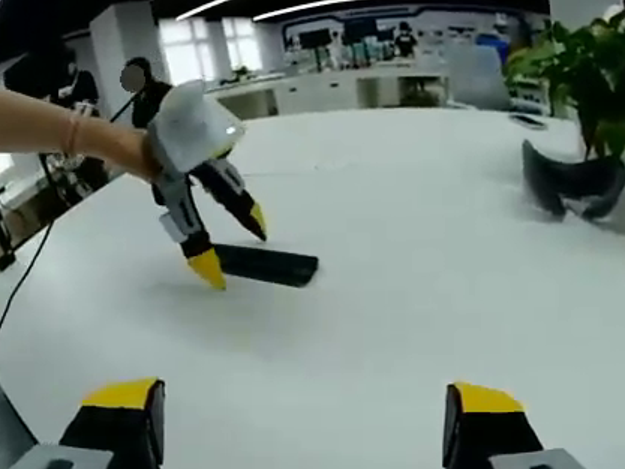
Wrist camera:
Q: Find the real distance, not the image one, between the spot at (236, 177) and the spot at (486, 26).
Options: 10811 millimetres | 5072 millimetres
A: 5072 millimetres
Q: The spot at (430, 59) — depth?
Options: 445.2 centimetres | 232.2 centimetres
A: 232.2 centimetres
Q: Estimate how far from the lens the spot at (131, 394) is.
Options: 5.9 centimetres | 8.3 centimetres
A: 8.3 centimetres
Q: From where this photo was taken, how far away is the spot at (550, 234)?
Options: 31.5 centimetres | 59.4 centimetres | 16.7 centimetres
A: 31.5 centimetres
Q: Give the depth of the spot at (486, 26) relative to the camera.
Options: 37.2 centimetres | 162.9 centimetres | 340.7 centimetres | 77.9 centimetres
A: 340.7 centimetres
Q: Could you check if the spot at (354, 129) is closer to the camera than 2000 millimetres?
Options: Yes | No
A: Yes
